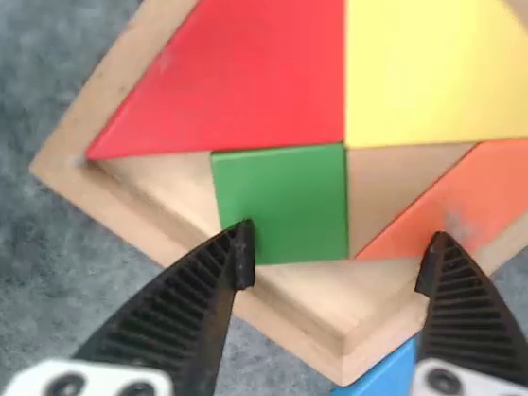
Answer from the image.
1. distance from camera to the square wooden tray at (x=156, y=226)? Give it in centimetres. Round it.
Approximately 13 cm.
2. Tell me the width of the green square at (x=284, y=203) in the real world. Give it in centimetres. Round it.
I'd estimate 4 cm.
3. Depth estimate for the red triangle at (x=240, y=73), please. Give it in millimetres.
Around 112 mm.
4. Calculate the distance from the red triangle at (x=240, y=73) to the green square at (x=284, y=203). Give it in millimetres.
About 40 mm apart.
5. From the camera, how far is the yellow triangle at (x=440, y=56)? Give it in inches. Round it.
The camera is 4 in from the yellow triangle at (x=440, y=56).
